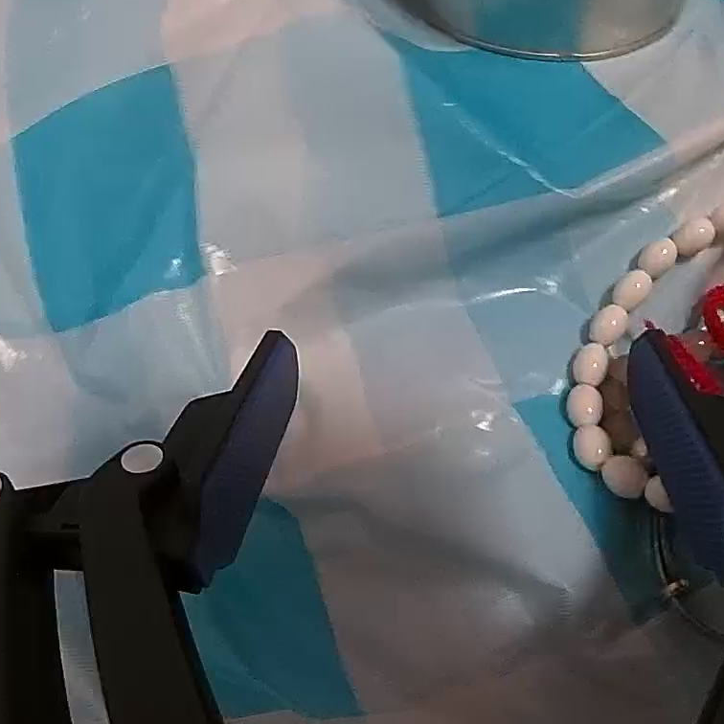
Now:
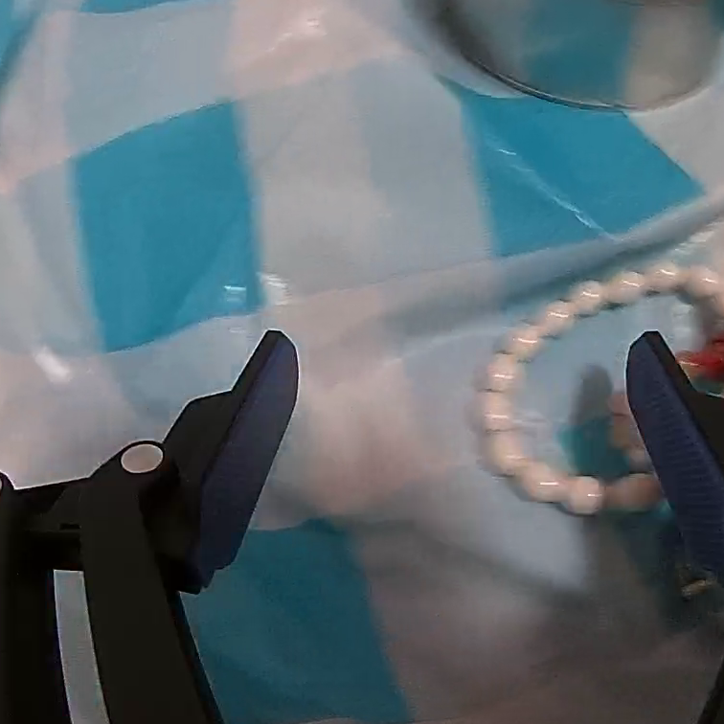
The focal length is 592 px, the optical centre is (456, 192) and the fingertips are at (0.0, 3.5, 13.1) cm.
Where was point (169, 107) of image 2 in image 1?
[103, 78]
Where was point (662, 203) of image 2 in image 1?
[619, 156]
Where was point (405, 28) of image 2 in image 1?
out of view
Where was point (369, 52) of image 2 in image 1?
[303, 8]
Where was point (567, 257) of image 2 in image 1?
[516, 215]
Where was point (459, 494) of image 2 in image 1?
[411, 470]
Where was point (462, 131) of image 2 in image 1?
[402, 86]
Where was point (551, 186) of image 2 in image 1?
[498, 140]
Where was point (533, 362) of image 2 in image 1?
[487, 330]
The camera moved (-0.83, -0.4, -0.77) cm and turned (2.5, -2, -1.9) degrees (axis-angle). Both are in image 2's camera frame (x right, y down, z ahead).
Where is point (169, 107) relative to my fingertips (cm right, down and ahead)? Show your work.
Same point in image 1: (103, 78)
Lens distortion: too large to triangulate
Depth ~ 14.5 cm
Right of the camera ~ -7.7 cm
Down from the camera ~ -2.3 cm
Offset = (right, down, depth) - fingertips = (-7.7, -2.3, 14.5) - (0.0, 3.5, 13.1) = (-7.7, -5.8, 1.4) cm
Between the fingers? no
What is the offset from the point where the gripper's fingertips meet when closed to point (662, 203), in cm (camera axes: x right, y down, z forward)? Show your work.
Same point in image 1: (619, 156)
Lens distortion: too large to triangulate
Depth ~ 13.9 cm
Right of the camera ~ 5.0 cm
Down from the camera ~ 0.3 cm
Offset = (right, down, depth) - fingertips = (5.0, 0.3, 13.9) - (0.0, 3.5, 13.1) = (5.0, -3.2, 0.8) cm
Between the fingers? no
